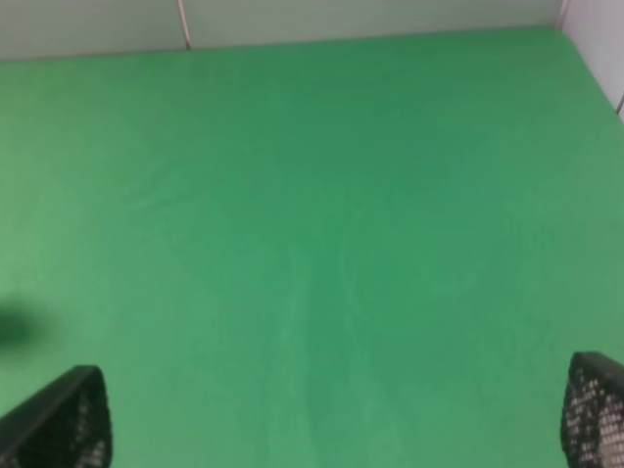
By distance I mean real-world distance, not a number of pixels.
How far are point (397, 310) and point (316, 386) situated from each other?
0.082 metres

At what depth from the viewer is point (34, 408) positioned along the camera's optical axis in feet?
0.296

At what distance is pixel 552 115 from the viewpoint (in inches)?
22.12

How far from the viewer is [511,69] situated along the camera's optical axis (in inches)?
23.86

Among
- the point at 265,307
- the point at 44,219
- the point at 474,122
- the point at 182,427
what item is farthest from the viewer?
the point at 474,122

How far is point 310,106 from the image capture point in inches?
22.73

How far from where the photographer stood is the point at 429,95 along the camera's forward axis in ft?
1.918

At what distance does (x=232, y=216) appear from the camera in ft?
1.608

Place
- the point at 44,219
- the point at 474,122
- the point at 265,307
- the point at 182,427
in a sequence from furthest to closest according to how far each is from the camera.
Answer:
1. the point at 474,122
2. the point at 44,219
3. the point at 265,307
4. the point at 182,427

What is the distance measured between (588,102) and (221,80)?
35.6 cm

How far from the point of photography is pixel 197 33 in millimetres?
607

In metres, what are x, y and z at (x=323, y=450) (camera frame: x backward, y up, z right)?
(-0.366, -0.132, 0.007)

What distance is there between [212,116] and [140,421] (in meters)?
0.300

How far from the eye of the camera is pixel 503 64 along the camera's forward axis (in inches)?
24.04

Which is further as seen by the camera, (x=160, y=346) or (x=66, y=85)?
(x=66, y=85)

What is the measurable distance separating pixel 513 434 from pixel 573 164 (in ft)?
0.847

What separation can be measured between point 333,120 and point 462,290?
21.3 centimetres

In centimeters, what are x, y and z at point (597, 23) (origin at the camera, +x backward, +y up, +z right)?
(-57.2, 20.0, 27.1)

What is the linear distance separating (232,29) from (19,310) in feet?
1.113

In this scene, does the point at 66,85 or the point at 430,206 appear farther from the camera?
the point at 66,85

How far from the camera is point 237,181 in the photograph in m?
0.516

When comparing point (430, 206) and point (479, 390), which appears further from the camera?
point (430, 206)

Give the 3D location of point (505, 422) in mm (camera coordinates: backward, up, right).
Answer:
(-376, -118, 121)
